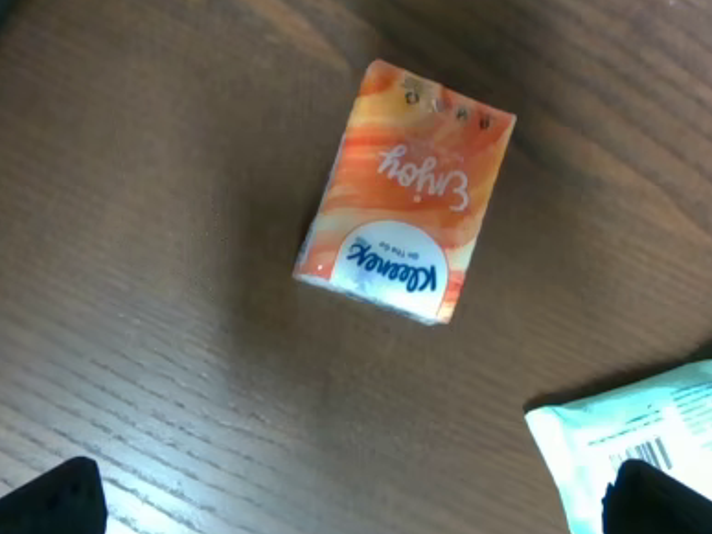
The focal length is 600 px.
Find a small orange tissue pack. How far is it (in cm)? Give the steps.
Location: (425, 140)
Edge pixels: (370, 300), (445, 89)
Size in pixels = √((445 - 370)² + (300 - 89)²) = 224 px
True size ≈ 7.4 cm
Depth = focal length · true size / size in pixels = 600 · 7.4 / 224 = 19.8 cm
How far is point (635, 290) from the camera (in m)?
0.230
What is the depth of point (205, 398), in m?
0.207
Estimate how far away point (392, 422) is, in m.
0.215
